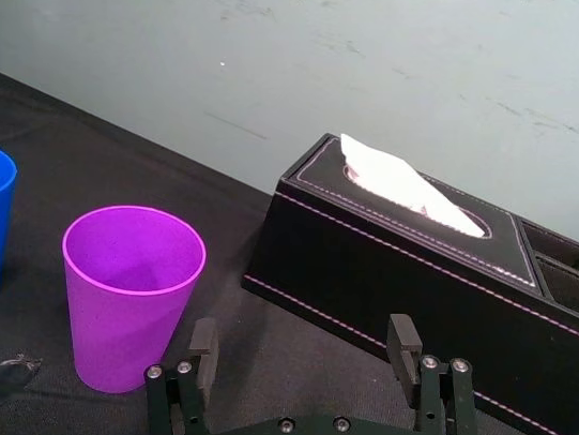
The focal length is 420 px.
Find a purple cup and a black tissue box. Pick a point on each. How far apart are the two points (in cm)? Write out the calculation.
Purple cup: at (135, 258), depth ≈ 23.3 cm
Black tissue box: at (515, 300), depth ≈ 24.6 cm
Offset across the image ≈ 22.0 cm
Depth offset = 24.6 - 23.3 = 1.3 cm
Total distance = sqrt(offset across the image^2 + depth offset^2) = sqrt(22.0^2 + 1.3^2) = 22.0 cm
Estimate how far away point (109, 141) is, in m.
0.438
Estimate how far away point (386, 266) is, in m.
0.266
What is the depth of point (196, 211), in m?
0.381
